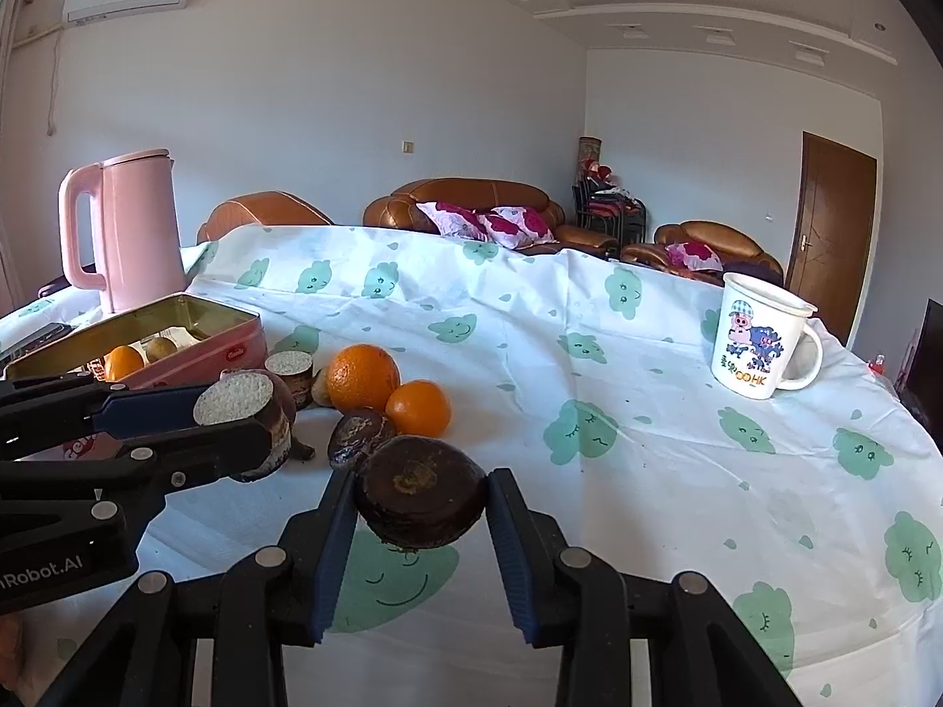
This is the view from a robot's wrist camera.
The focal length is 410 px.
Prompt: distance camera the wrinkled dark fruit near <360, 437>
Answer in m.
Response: Around 0.194 m.

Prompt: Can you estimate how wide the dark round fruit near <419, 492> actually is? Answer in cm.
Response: Just about 3.6 cm.

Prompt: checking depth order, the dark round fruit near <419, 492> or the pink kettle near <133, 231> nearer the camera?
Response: It looks like the dark round fruit is nearer.

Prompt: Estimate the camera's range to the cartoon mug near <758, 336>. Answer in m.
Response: The cartoon mug near <758, 336> sits about 0.256 m away.

